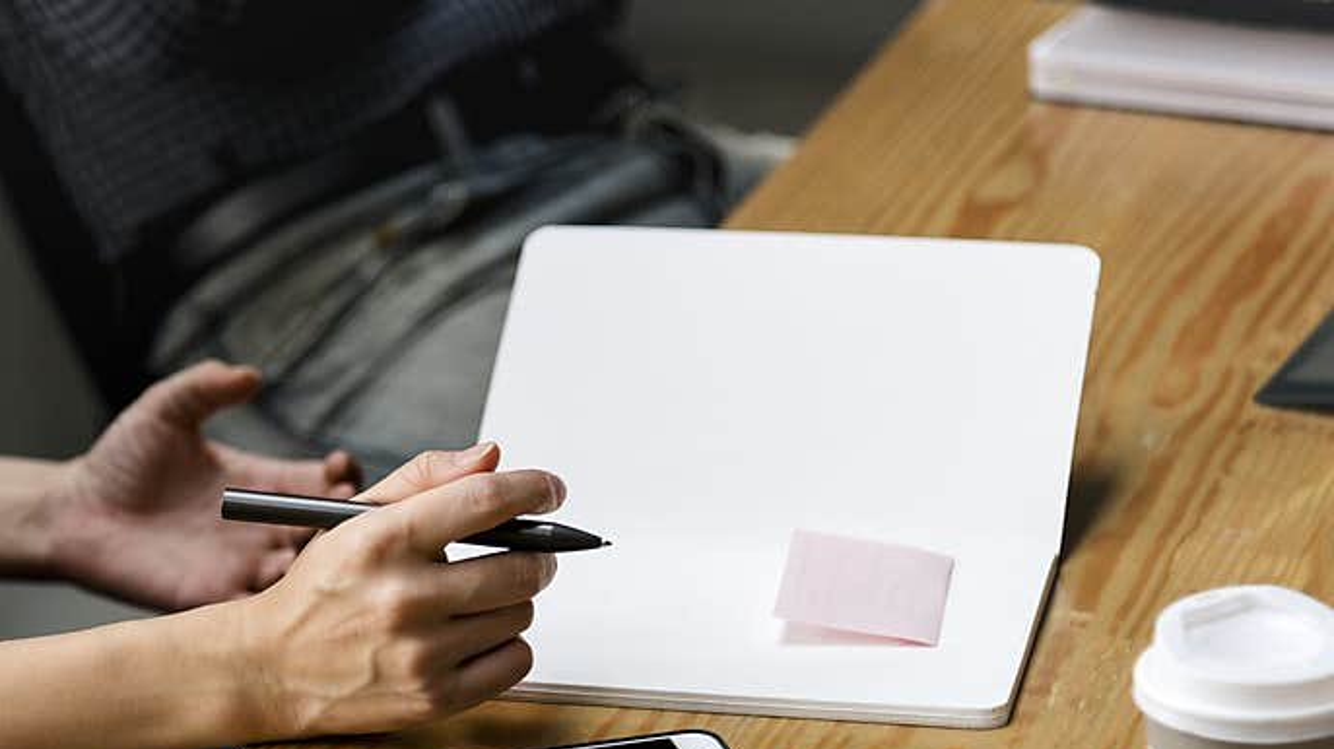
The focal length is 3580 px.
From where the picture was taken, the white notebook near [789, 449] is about 1.26 m away.
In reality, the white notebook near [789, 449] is 0.20 m wide.
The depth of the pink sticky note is 1.20 m.
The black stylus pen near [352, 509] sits 1.18 m from the camera.
